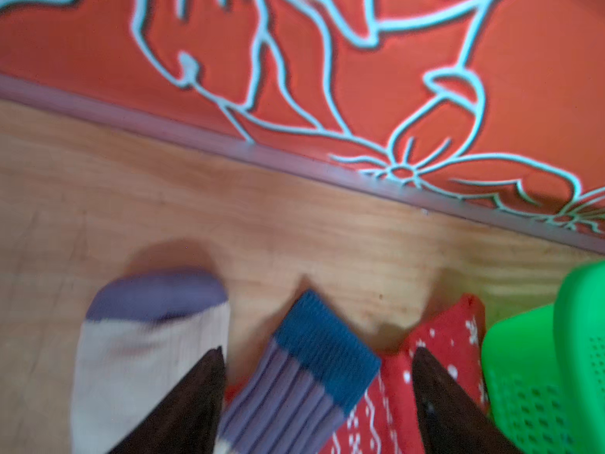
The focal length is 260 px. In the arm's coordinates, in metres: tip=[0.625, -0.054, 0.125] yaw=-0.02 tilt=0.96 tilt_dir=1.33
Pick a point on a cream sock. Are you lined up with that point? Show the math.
Cream sock: pixel (147, 351)
Where the gripper would land, going straight down: (273, 356)
Offset right in the picture ≈ -0.077 m
Offset up in the picture ≈ 0.002 m
Picture right, in the arm's axes = (cos(yaw), sin(yaw)) = (cos(-0.02), sin(-0.02)) = (1.000, -0.020)
Picture up, in the arm's axes = (-sin(yaw), cos(yaw)) = (0.020, 1.000)
Move = offset right · picture right + offset up · picture up = -0.077 · (1.000, -0.020) + 0.002 · (0.020, 1.000) = (-0.077, 0.004) m
New position = tip + move = (0.625, -0.054) + (-0.077, 0.004) = (0.548, -0.050) m
Distance to move = √((-0.077)² + 0.004²) = 0.077 m
Lined up (within 0.02 m)? 0.077 ≥ 0.02, so no
